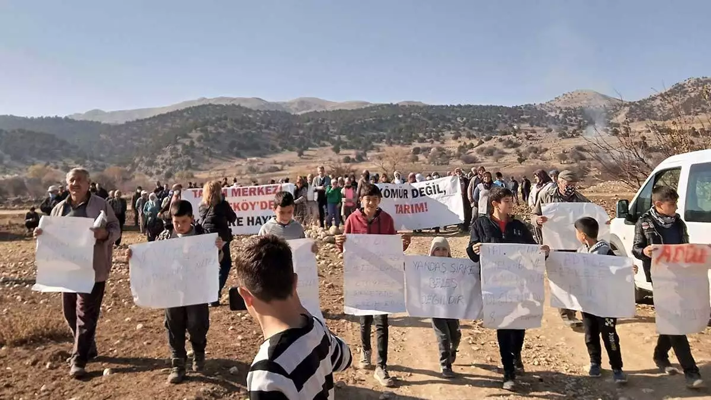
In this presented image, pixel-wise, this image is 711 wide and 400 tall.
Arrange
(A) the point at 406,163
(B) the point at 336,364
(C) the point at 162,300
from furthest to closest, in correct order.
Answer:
(A) the point at 406,163
(C) the point at 162,300
(B) the point at 336,364

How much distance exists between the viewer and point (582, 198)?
6.93 metres

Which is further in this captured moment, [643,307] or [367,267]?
[643,307]

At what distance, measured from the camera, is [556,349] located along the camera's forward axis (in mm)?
5637

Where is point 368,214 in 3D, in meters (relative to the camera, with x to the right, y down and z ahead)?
(0.13, 0.15, 4.93)

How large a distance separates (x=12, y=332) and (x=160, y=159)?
2984 inches

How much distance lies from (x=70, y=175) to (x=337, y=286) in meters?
5.13

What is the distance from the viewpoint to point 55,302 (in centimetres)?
801

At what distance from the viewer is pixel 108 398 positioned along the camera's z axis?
431 centimetres

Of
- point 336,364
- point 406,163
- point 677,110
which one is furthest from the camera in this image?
point 406,163

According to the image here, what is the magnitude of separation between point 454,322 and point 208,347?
283 cm

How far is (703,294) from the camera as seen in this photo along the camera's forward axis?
442cm

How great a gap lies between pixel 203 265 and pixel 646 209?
536 cm

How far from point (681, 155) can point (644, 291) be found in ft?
6.70

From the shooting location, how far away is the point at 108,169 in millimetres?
66188

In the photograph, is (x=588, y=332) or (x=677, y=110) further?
(x=677, y=110)

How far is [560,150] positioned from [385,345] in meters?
51.7

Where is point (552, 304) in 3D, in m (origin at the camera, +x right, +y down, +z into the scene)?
(1.96, 1.04, 4.82)

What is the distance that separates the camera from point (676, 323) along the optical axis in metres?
4.37

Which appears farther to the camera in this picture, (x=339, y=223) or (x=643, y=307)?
(x=339, y=223)

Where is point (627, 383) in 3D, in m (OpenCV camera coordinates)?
(2.62, 1.76, 4.66)

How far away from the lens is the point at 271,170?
6216cm

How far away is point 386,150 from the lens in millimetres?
65688
